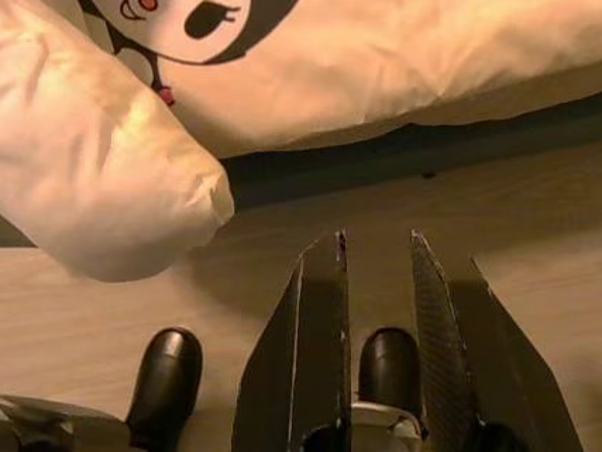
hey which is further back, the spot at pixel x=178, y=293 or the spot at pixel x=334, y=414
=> The spot at pixel x=178, y=293.
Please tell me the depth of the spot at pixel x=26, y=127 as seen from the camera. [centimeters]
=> 17.7cm.
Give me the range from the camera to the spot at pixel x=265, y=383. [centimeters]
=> 7.6cm.
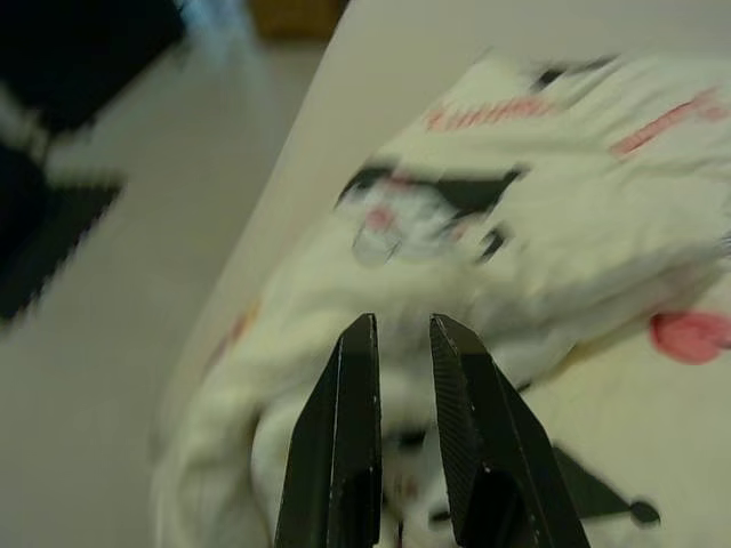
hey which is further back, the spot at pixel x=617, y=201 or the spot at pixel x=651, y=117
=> The spot at pixel x=651, y=117.
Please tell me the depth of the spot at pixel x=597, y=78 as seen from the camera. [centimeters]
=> 62.6cm.
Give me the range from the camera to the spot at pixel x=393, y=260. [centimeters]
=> 35.9cm.
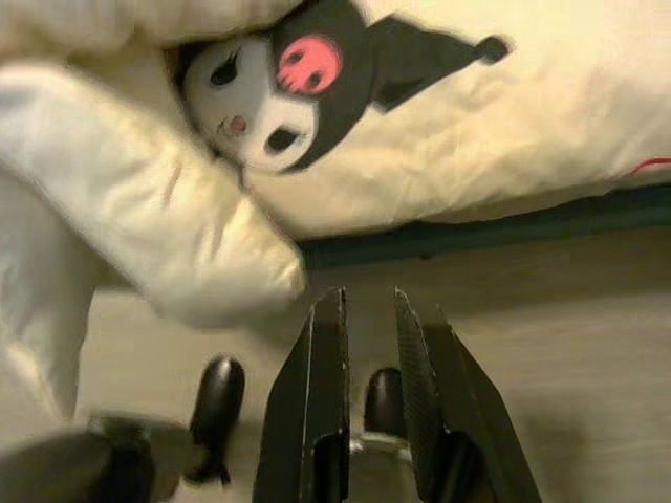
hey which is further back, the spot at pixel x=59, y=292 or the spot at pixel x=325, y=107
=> The spot at pixel x=325, y=107.
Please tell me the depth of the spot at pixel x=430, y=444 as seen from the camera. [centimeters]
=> 7.4cm.
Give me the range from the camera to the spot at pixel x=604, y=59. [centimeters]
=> 26.4cm.
